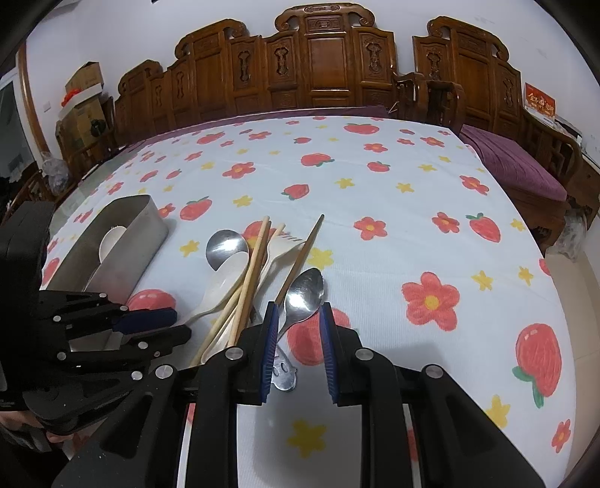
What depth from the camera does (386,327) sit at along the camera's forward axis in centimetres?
16.2

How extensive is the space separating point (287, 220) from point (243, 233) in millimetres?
51

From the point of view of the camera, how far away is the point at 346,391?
0.220ft

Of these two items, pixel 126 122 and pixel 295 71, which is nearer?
pixel 295 71

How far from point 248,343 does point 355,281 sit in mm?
128

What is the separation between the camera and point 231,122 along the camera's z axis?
1024 millimetres

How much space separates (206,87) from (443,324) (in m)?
1.57

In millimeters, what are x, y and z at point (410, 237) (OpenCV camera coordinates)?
(116, -17, 219)

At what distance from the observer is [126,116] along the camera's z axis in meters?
1.25

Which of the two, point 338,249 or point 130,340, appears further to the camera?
point 338,249

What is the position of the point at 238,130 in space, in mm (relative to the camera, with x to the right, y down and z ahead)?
(-158, -321, 533)

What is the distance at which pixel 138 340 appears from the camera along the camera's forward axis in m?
0.12

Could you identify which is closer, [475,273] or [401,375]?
[401,375]

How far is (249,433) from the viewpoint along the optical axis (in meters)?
0.12

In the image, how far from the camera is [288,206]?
0.28 metres

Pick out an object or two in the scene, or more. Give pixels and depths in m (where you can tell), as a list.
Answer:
- white cloth [413,210]: 0.247 m
- small steel spoon [305,293]: 0.172 m
- purple cushion [514,165]

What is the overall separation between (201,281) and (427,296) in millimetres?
209

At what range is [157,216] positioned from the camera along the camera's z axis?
24.5cm
